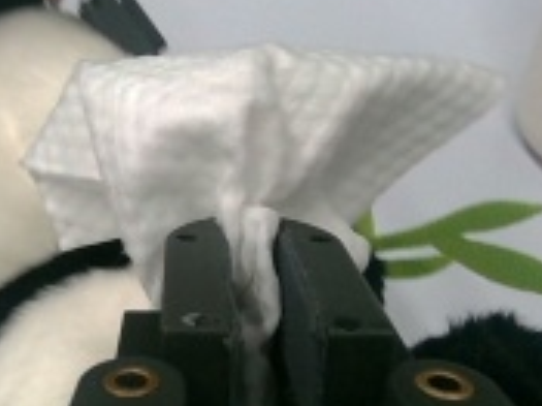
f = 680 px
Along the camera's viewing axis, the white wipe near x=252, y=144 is 107 mm out.
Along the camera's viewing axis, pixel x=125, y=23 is 183 mm out.
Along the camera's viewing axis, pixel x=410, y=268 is 293 mm out.
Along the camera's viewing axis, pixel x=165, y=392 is 64 mm out.
